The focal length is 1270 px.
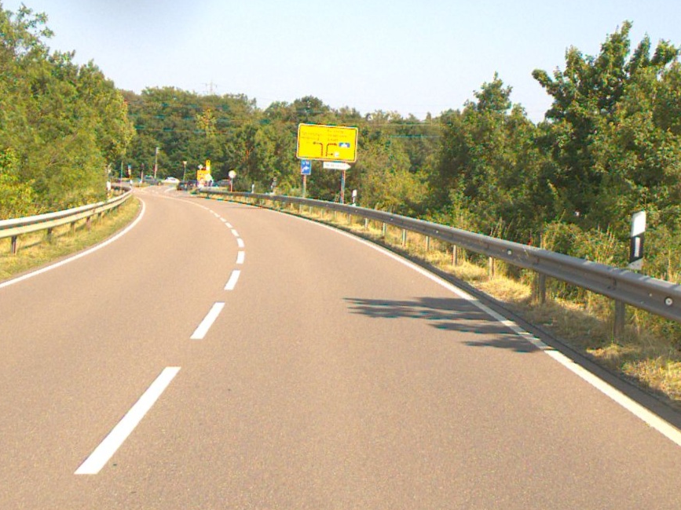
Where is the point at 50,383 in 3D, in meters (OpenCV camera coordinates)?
(-2.22, 0.93, 9.78)

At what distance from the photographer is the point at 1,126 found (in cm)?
3578

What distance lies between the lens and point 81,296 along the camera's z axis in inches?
662

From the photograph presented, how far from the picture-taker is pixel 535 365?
1084 centimetres

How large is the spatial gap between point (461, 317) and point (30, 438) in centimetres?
777

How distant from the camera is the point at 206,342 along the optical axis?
12.3m

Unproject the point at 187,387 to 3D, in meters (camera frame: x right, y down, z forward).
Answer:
(-1.15, 0.95, 9.59)

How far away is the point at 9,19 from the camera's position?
130 feet

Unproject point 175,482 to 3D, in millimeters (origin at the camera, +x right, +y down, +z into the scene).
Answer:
(-846, 1108, 6571)

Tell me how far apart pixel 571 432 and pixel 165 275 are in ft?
44.3

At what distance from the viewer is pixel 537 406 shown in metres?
8.91

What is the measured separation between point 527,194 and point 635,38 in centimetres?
526

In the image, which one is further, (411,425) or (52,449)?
(411,425)

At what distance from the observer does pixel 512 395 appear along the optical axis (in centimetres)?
936

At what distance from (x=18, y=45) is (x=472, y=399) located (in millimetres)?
32419

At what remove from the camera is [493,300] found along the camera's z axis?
1681cm

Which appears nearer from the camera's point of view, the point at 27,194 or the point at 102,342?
the point at 102,342

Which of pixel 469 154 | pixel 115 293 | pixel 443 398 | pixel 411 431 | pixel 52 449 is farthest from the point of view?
pixel 469 154

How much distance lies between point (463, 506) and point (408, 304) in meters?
10.1

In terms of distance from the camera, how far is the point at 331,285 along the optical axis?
19313mm

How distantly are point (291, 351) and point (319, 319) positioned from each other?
2.76m

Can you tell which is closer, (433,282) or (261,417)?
(261,417)

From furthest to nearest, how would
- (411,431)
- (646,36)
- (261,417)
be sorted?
(646,36) → (261,417) → (411,431)
